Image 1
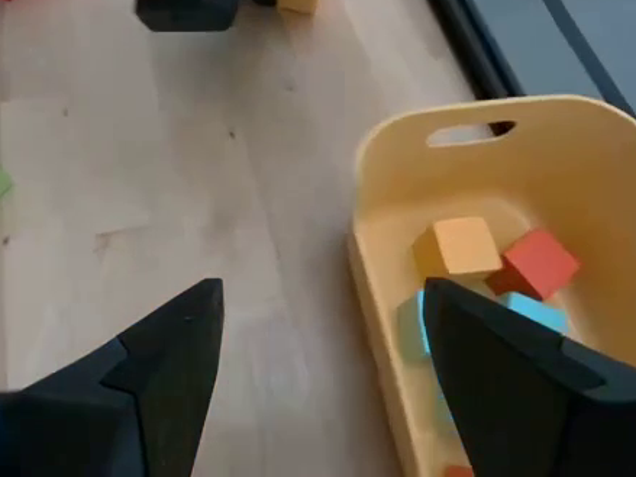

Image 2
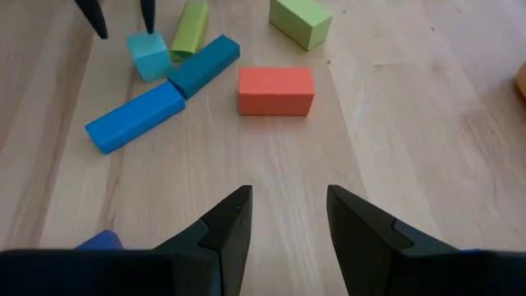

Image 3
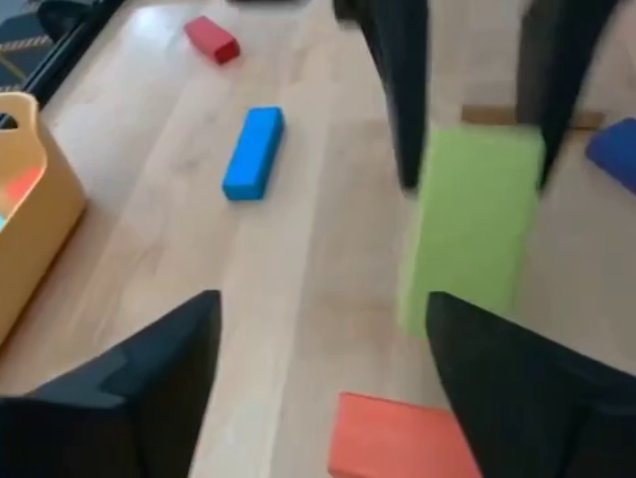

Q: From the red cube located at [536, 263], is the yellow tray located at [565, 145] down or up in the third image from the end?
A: up
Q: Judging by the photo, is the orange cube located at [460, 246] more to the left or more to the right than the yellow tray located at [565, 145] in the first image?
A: left
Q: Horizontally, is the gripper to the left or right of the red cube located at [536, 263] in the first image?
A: left
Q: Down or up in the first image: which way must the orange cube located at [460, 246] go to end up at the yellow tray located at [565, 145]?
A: up
